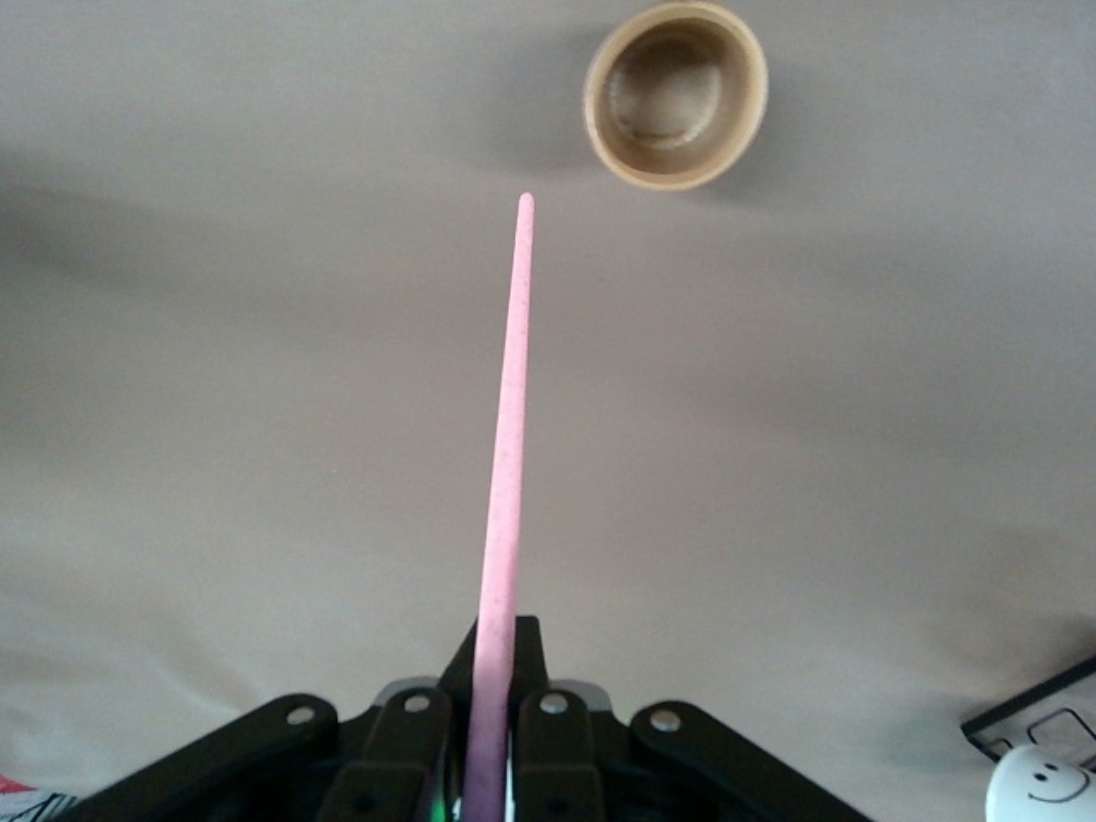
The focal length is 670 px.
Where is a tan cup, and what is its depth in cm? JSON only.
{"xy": [675, 95], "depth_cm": 40.3}
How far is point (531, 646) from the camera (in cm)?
14.2
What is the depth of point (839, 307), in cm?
46.3
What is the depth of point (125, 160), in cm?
46.6
